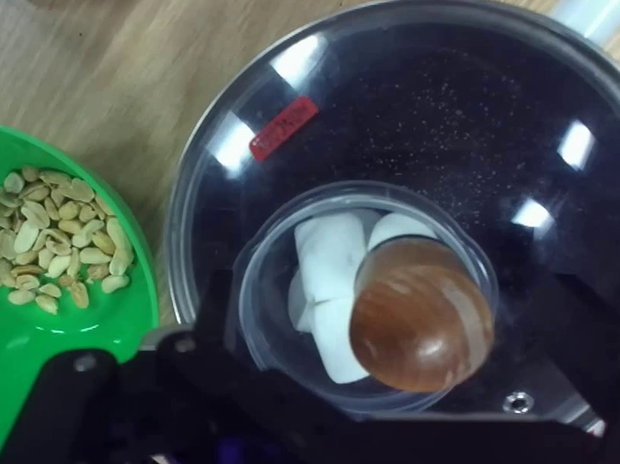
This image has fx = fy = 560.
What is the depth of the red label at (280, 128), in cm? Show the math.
Real size ~ 2.5 cm
Edges: (252, 153), (312, 101)
Size in the image = sqrt((312 - 252)**2 + (153 - 101)**2) = 79 px
Distance from the camera = focal length * real size / size in the image = 560 * 2.5 / 79 = 17.7 cm
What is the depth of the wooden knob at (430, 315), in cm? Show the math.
Real size ~ 3.1 cm
Edges: (354, 306), (493, 324)
Size in the image = sqrt((493 - 354)**2 + (324 - 306)**2) = 140 px
Distance from the camera = focal length * real size / size in the image = 560 * 3.1 / 140 = 12.4 cm
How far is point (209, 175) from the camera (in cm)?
17.9
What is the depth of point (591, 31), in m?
0.151
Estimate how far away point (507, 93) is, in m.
0.158
